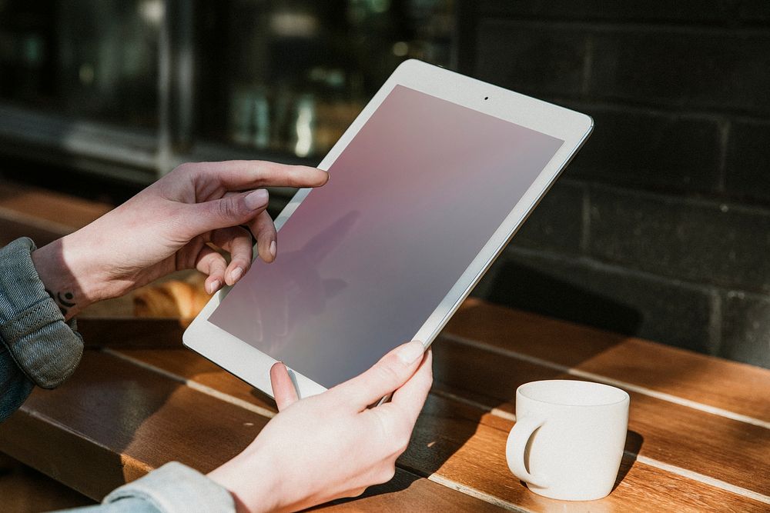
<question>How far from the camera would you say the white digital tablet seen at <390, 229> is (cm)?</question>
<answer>91.1 cm or so.</answer>
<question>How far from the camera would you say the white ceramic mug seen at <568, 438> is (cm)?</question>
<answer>79.6 cm or so.</answer>
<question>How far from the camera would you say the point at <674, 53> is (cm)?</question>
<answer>111.7 cm or so.</answer>
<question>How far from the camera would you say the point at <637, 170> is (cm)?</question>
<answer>115.9 cm or so.</answer>
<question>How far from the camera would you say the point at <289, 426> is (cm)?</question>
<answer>76.9 cm or so.</answer>
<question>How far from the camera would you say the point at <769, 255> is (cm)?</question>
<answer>108.5 cm or so.</answer>
